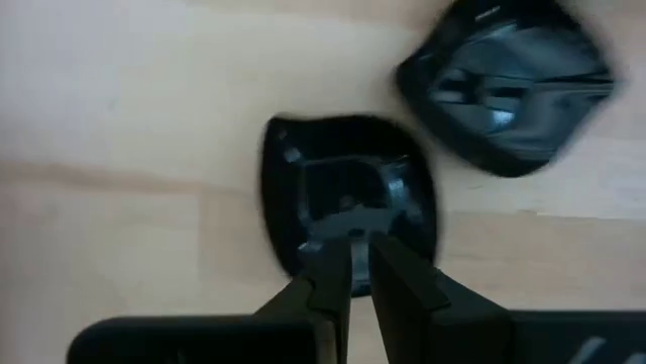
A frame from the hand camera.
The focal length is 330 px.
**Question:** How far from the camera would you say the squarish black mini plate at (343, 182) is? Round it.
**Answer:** approx. 16 centimeters

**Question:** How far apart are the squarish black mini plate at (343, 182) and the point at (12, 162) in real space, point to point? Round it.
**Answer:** approx. 16 centimeters

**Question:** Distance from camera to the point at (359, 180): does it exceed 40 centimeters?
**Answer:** nope

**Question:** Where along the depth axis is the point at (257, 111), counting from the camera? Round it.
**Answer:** approx. 17 centimeters

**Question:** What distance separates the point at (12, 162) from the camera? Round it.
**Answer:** approx. 16 centimeters

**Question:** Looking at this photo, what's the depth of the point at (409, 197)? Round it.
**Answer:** approx. 16 centimeters

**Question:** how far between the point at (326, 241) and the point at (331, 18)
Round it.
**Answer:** approx. 11 centimeters

